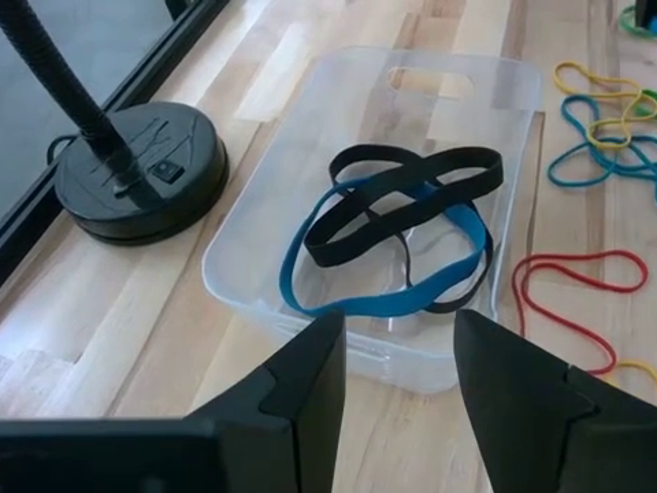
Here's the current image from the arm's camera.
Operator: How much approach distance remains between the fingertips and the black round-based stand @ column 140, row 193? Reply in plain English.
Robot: 21.1 cm from the fingertips.
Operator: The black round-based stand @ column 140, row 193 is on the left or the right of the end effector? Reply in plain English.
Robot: My answer: left.
